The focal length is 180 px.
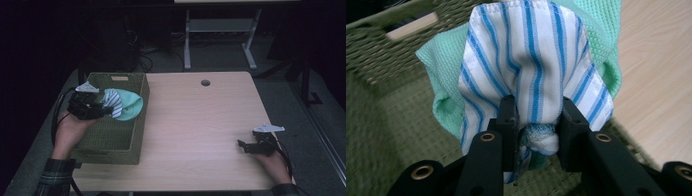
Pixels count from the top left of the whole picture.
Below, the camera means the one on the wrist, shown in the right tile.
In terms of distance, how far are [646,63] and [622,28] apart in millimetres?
94

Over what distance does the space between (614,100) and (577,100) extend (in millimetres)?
246

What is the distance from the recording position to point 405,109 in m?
0.311

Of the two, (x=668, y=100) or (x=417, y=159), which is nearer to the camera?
(x=417, y=159)

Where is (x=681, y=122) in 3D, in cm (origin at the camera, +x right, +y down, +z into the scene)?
(26.6, 4.1, 28.9)

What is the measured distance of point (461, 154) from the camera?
0.909 feet

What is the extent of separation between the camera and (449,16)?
303 millimetres

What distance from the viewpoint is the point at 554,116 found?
0.087 meters

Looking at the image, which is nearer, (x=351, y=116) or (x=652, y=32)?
(x=351, y=116)

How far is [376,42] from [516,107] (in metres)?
0.299

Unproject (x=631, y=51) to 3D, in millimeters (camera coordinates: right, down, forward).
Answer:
(223, -92, 349)

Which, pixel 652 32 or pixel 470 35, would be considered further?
pixel 652 32

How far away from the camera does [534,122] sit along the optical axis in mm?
87

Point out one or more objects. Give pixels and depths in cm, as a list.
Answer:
- mint-green waffle-weave towel [599, 37]: 10.7 cm

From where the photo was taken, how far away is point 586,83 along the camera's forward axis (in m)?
0.103

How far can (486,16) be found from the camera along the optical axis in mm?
93

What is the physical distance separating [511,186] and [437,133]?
0.146 m

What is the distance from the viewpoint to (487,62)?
0.327 ft
